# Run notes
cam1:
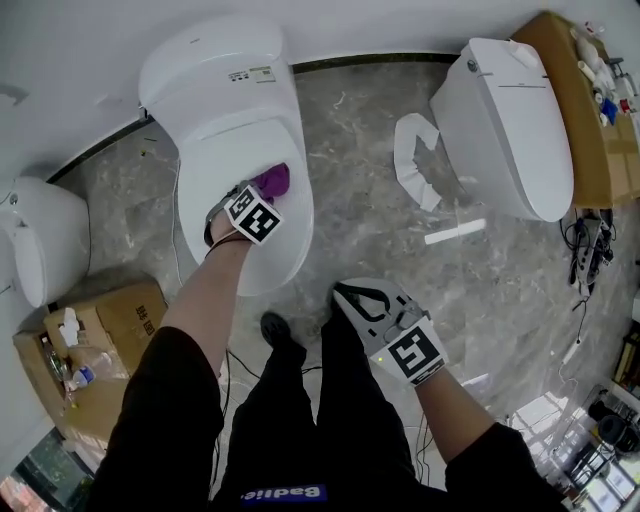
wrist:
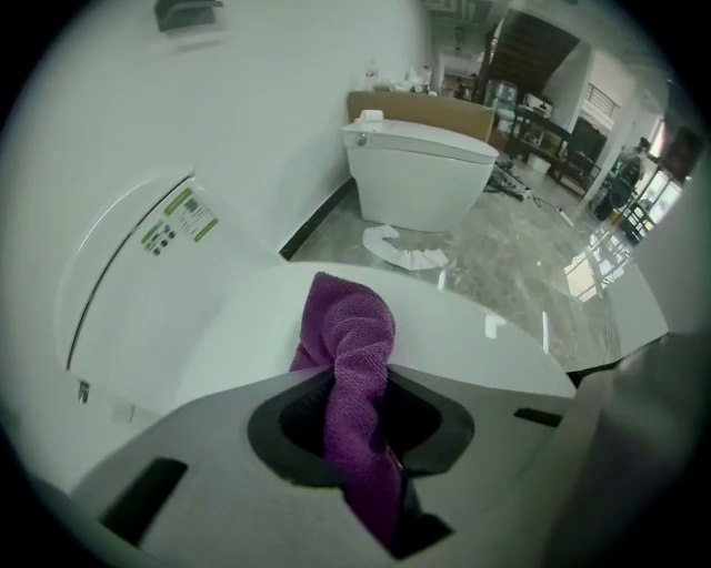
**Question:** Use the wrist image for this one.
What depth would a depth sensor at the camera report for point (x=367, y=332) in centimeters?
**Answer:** 10.3 centimeters

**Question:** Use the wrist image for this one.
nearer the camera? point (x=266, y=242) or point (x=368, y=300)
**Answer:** Point (x=368, y=300)

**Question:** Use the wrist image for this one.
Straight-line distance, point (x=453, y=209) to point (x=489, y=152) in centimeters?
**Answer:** 31.7 centimeters

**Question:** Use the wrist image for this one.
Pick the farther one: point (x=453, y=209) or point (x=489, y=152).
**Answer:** Point (x=453, y=209)

